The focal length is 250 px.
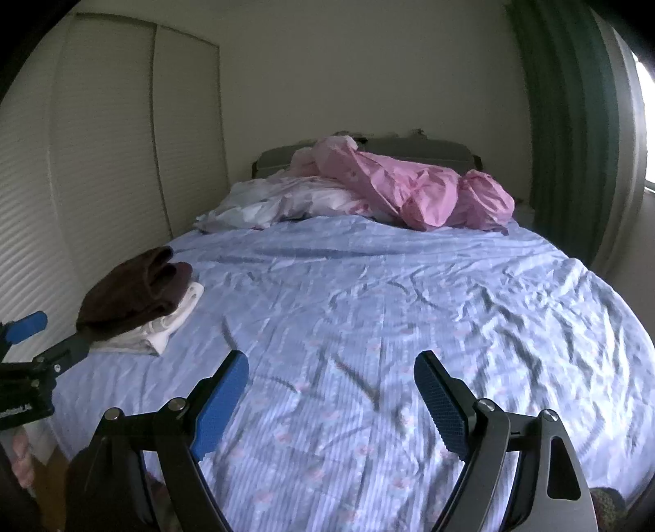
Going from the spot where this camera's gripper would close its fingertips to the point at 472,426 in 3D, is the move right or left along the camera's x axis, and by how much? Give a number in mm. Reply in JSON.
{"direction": "right", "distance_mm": 45}

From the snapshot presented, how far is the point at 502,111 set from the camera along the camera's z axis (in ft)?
4.698

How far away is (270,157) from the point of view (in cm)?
190.6

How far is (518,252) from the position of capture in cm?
62.2

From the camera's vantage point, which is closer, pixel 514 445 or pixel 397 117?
pixel 514 445

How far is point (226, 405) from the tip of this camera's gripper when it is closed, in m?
0.062

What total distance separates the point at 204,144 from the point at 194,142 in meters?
0.145

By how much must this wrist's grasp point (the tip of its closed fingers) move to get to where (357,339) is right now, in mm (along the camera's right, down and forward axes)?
(45, 64, 289)

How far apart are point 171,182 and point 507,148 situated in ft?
9.132

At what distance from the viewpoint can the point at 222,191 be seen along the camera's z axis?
2.162m

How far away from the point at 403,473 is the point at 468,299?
389 millimetres

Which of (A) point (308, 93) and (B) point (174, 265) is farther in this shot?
(A) point (308, 93)

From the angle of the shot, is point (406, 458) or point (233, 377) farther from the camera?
point (406, 458)

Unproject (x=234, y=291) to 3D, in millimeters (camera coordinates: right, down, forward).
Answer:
(-231, 29, 581)

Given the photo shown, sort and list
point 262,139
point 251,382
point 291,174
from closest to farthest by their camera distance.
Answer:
point 251,382 → point 291,174 → point 262,139

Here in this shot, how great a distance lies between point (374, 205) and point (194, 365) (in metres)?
0.751

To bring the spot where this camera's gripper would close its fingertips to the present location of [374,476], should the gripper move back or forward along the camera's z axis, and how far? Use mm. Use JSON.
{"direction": "forward", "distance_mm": 93}

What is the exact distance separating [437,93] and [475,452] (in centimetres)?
235.1

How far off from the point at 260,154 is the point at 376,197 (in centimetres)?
170.6

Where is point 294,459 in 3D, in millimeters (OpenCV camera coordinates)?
(-42, 218, 246)

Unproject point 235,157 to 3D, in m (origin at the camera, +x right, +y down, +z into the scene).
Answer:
(-0.916, -1.185, 2.112)

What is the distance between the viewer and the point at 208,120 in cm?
175.1

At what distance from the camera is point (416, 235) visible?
2.399 ft

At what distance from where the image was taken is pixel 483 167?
174.3 cm

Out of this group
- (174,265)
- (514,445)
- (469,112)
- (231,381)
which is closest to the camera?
(514,445)

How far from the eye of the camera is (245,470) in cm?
23.0

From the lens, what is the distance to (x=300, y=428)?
0.285m
